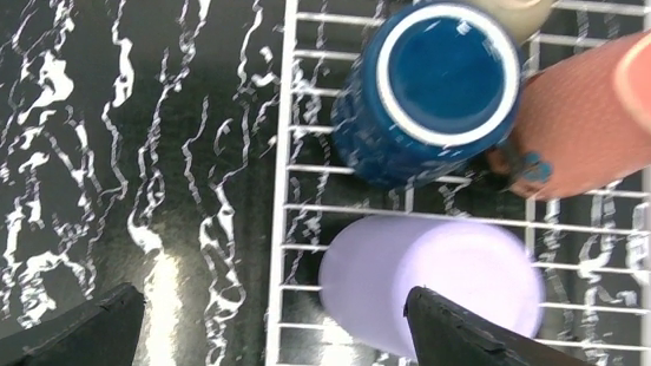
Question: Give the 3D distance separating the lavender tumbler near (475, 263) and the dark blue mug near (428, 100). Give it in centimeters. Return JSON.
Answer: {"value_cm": 9.1}

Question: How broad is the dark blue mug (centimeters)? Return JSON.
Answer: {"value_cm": 7.9}

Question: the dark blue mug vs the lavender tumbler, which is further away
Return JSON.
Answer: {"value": "dark blue mug"}

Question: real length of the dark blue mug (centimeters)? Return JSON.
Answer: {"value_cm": 11.3}

